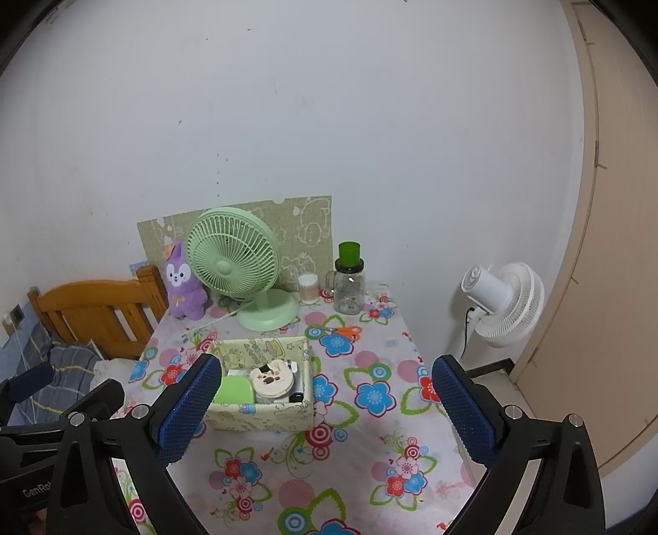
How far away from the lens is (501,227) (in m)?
0.78

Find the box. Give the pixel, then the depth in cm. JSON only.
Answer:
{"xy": [261, 415], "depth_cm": 35.1}

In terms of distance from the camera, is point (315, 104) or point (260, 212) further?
point (260, 212)

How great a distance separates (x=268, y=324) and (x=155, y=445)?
616 mm

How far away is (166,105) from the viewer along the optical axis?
0.49 meters

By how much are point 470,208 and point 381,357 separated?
561 mm

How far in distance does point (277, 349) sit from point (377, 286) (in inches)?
16.74

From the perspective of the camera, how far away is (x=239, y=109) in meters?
0.54

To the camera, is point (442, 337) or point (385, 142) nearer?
point (385, 142)

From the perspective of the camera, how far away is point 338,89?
0.55 metres

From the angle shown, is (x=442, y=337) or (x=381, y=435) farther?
(x=442, y=337)

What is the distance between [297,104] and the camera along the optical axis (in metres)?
0.56

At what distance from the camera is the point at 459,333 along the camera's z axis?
1.01 meters

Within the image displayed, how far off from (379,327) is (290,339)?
0.851 feet

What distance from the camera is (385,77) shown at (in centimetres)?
53.5

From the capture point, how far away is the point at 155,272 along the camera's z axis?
69.9 centimetres

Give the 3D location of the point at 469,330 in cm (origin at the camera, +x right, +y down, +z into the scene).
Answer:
(47.9, 20.8, 76.7)

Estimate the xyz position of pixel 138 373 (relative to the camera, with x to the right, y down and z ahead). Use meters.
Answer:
(-0.491, 0.264, 0.487)
